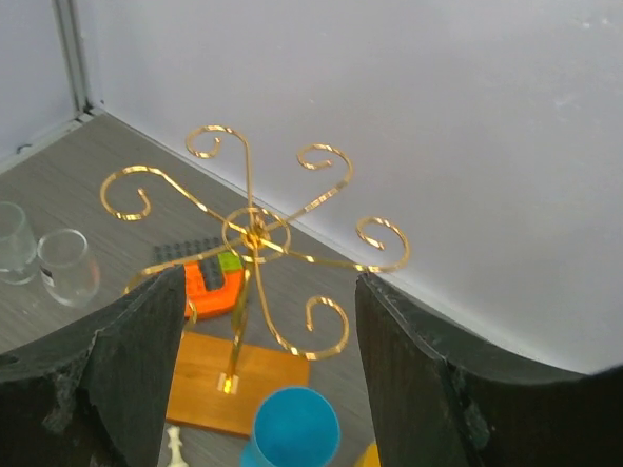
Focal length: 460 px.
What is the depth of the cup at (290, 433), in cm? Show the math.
Physical size ≈ 8.7 cm
Endpoints: (252, 433), (339, 433)
Size in the image = 339 - 252 = 87 px
Depth = focal length × physical size / size in the image = 460 × 8.7 / 87 = 46.0 cm
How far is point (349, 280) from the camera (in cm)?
76.6
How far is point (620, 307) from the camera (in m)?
0.61
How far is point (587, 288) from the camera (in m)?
0.62
